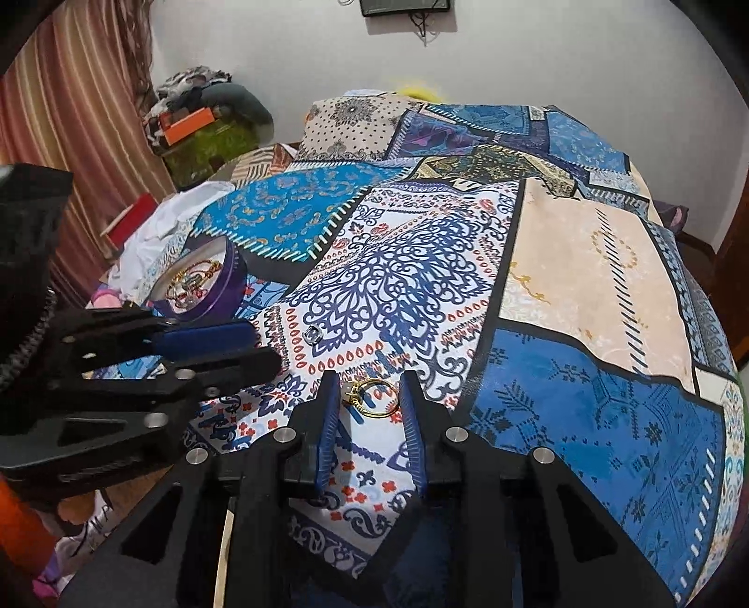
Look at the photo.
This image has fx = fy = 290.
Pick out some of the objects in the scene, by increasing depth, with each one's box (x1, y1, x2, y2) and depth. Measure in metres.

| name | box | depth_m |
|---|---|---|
| silver ring | [302, 325, 323, 346] | 0.154 |
| patchwork bedspread | [185, 94, 745, 605] | 0.169 |
| purple jewelry box | [148, 236, 247, 323] | 0.212 |
| white cloth | [108, 181, 235, 300] | 0.633 |
| red box | [100, 193, 158, 249] | 0.861 |
| pile of clothes | [143, 66, 272, 155] | 0.993 |
| orange box | [164, 108, 215, 145] | 1.044 |
| yellow object | [397, 86, 442, 103] | 1.085 |

